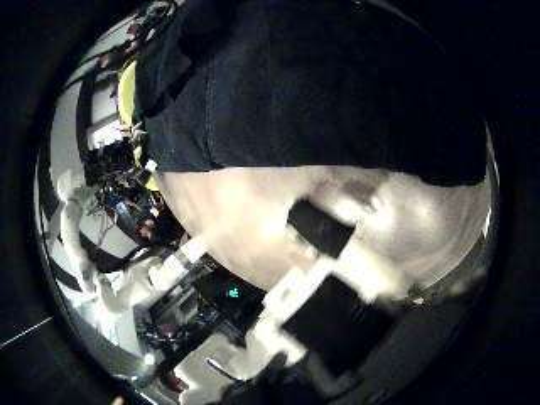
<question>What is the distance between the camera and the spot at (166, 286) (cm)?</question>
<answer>37.3 centimeters</answer>
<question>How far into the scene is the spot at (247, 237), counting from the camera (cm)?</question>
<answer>18.3 centimeters</answer>
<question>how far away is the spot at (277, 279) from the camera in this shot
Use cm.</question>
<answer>20.3 centimeters</answer>
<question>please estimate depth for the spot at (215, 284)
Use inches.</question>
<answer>20.0 inches</answer>
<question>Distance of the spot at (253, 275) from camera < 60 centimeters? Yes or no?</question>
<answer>yes</answer>
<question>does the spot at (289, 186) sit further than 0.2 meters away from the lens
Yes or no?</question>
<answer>no</answer>
